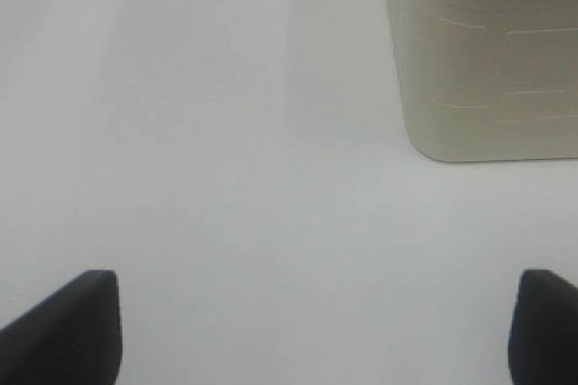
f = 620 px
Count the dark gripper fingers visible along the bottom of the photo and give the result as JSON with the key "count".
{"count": 2}

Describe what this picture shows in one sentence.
A beige object with a rounded corner and thin lines on it is partly in view on a pale grey surface, with dark gripper fingers at the lower corners.

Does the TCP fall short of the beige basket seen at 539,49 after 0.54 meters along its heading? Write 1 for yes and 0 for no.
0

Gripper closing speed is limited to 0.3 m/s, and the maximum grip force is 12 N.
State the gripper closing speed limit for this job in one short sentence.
The gripper closing speed limit is 0.3 m/s.

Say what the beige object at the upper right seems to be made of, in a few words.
Probably plastic

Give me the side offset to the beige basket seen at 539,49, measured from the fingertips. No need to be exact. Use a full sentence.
In the left-right direction, the beige basket seen at 539,49 is displaced from the claw by 0.14 meters right.

